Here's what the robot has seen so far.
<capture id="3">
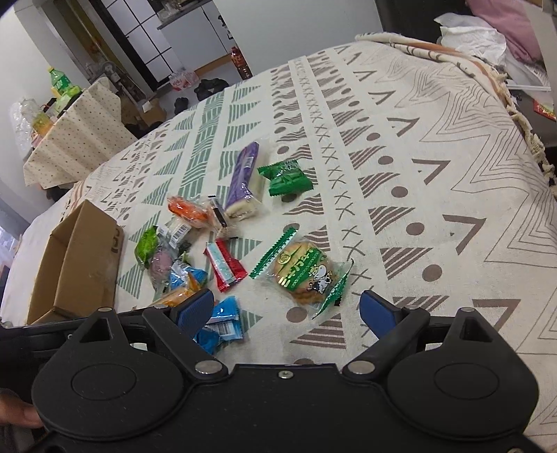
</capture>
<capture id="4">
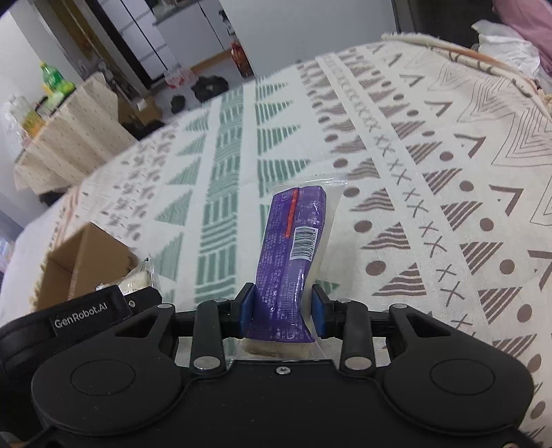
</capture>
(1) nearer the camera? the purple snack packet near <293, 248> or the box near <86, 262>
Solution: purple snack packet
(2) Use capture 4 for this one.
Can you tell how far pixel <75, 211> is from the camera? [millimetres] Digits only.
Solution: 566
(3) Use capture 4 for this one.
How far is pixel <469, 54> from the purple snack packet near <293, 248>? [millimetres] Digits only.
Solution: 468
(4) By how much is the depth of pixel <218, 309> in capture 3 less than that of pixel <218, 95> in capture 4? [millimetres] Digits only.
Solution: 1399
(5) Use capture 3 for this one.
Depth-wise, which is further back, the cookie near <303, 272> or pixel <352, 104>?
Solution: pixel <352, 104>
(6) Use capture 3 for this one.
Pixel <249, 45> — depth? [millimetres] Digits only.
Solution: 1223
